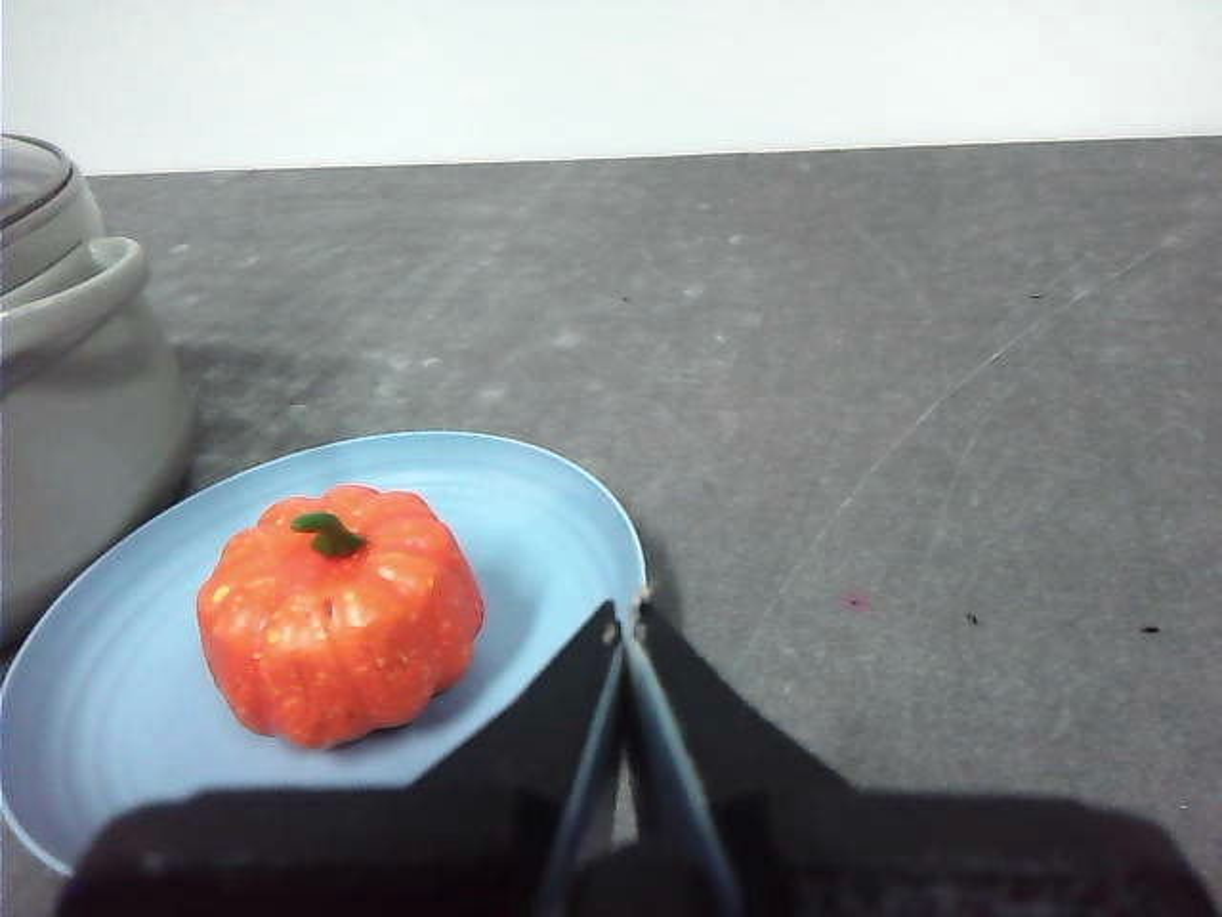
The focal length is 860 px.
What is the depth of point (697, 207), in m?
0.622
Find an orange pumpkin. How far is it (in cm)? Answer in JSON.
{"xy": [340, 610], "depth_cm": 23.2}
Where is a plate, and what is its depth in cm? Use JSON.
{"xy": [117, 717], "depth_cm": 27.5}
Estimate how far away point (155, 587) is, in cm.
31.4
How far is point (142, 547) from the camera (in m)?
0.315
